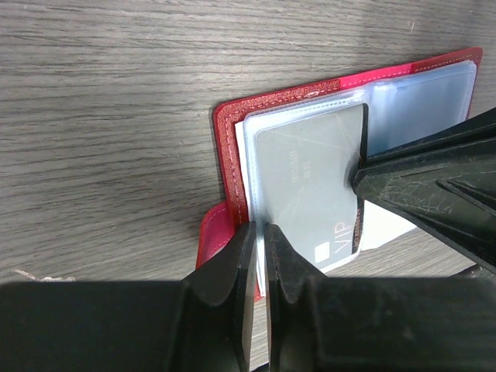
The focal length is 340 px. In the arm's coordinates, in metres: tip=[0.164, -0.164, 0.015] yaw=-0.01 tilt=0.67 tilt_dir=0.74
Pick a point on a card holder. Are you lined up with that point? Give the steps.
Card holder: pixel (225, 148)
Where the gripper would land, going straight down: (249, 221)
Offset right in the picture ≈ -0.013 m
Offset up in the picture ≈ 0.039 m
Picture right, in the arm's axes = (cos(yaw), sin(yaw)) = (cos(-0.01), sin(-0.01)) = (1.000, -0.010)
Picture up, in the arm's axes = (-sin(yaw), cos(yaw)) = (0.010, 1.000)
Move = offset right × picture right + offset up × picture up = -0.013 × (1.000, -0.010) + 0.039 × (0.010, 1.000) = (-0.013, 0.039) m
Goal = tip + move = (0.164, -0.164) + (-0.013, 0.039) = (0.151, -0.125) m
Length of the move = √((-0.013)² + 0.039²) = 0.041 m
Lined up (within 0.02 m)? 0.041 ≥ 0.02, so no
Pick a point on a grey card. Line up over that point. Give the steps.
Grey card: pixel (308, 178)
Where the gripper would land, going straight down: (249, 221)
Offset right in the picture ≈ 0.025 m
Offset up in the picture ≈ 0.020 m
Picture right, in the arm's axes = (cos(yaw), sin(yaw)) = (cos(-0.01), sin(-0.01)) = (1.000, -0.010)
Picture up, in the arm's axes = (-sin(yaw), cos(yaw)) = (0.010, 1.000)
Move = offset right × picture right + offset up × picture up = 0.025 × (1.000, -0.010) + 0.020 × (0.010, 1.000) = (0.025, 0.020) m
Goal = tip + move = (0.164, -0.164) + (0.025, 0.020) = (0.189, -0.144) m
Length of the move = √(0.025² + 0.020²) = 0.032 m
Lined up to begin with (within 0.02 m)? 0.032 ≥ 0.02, so no
